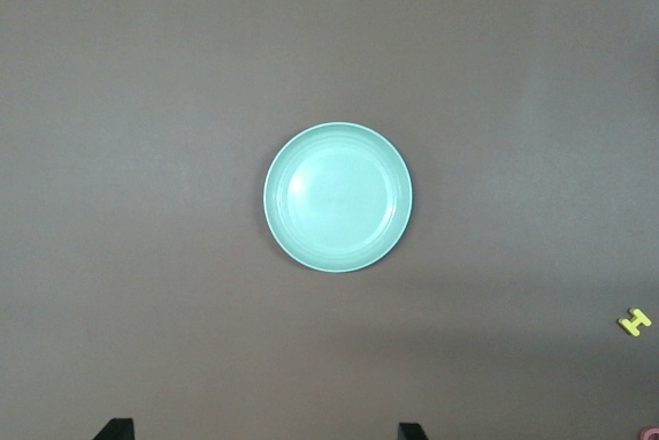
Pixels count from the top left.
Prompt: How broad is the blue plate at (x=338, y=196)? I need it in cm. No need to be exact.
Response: 20 centimeters

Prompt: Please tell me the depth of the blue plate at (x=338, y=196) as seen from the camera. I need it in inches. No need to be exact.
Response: 24 inches

